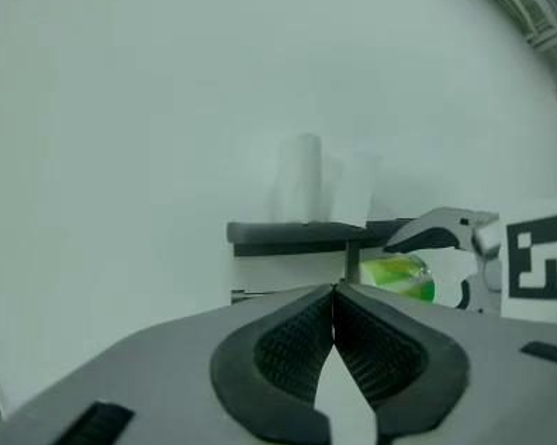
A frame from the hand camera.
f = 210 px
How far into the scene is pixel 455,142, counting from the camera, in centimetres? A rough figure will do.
Estimated at 38 centimetres.

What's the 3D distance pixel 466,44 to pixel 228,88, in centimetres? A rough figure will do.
Roughly 86 centimetres.

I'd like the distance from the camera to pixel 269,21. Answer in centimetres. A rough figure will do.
Roughly 30 centimetres.

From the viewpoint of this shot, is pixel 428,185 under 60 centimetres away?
Yes.

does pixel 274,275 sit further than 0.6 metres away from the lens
No.

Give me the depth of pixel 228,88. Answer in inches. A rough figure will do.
12 inches from the camera.

